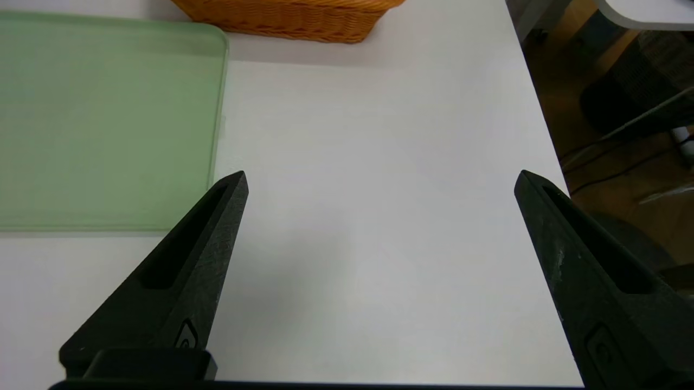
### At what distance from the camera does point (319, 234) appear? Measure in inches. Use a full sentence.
From where the picture was taken, point (319, 234) is about 14.0 in away.

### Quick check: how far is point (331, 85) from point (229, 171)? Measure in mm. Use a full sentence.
The distance from point (331, 85) to point (229, 171) is 165 mm.

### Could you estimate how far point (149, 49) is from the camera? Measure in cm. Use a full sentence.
Relative to the camera, point (149, 49) sits at a depth of 41.6 cm.

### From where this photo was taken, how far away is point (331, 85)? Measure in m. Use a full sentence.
Point (331, 85) has a depth from the camera of 0.433 m.

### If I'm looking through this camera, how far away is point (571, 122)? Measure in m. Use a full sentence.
The z-distance from the camera to point (571, 122) is 1.474 m.

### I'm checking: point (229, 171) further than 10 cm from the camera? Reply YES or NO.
YES

